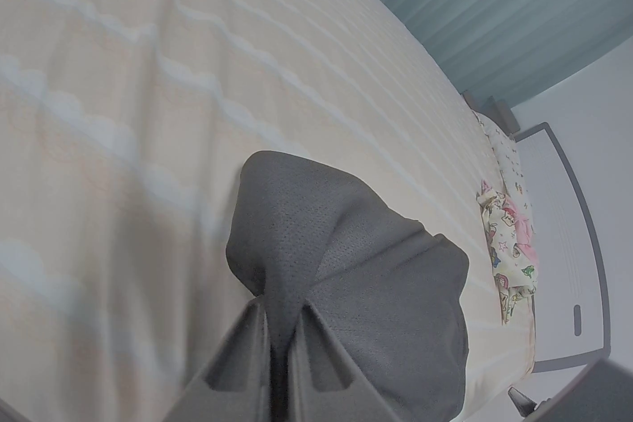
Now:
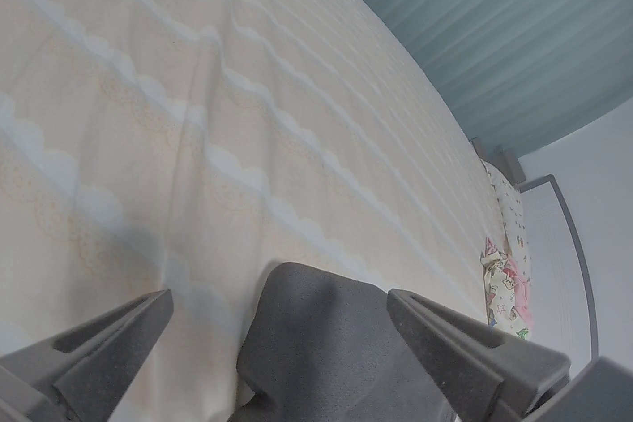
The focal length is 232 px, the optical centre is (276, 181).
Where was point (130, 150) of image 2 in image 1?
[90, 64]
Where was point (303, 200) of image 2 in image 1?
[259, 106]
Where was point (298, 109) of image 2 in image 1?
[254, 35]
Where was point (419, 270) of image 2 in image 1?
[402, 189]
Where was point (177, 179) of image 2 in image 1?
[131, 82]
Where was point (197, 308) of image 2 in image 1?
[145, 186]
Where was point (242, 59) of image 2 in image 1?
out of view
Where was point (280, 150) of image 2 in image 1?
[234, 65]
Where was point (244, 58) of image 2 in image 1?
out of view
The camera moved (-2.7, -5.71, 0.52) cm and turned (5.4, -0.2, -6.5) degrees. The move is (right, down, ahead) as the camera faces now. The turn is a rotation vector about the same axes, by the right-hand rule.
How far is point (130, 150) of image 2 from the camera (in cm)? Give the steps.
Match in image 1: (90, 64)
Lens distortion: too large to triangulate
Estimated depth: about 11.2 cm
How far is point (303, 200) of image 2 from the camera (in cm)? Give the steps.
Match in image 1: (259, 106)
Lens distortion: small
Corrected for the turn = (259, 106) rotated by (-5.4, 0.2, 6.5) degrees = (267, 128)
Parallax in y = 128 - 200 = -72 px
Pixels from centre = 128 - 181 = -53 px
Depth = (focal length * move down - pixels from centre * move ahead) / parallax = (232 * (-5.71) - (-53) * 0.52) / (-72) = (-1324.72 - (-27.56)) / (-72) = -1297.16 / (-72) = 18.0 cm
